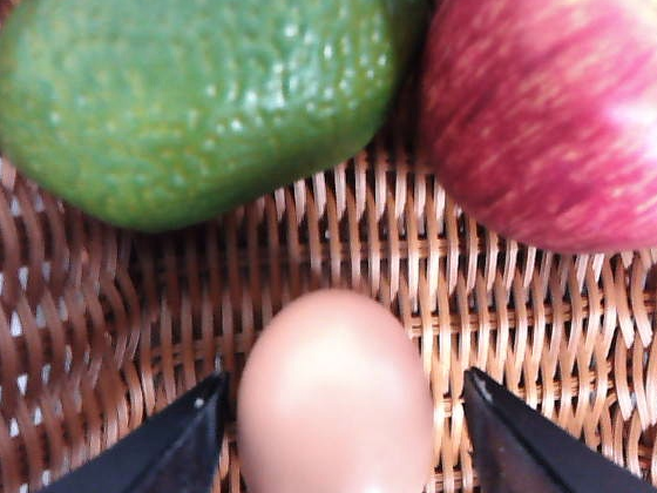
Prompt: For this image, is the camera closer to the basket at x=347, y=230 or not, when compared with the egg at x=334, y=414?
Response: No.

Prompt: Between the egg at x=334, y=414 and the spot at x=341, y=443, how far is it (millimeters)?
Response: 6 mm.

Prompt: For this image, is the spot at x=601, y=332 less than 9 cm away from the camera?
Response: No.

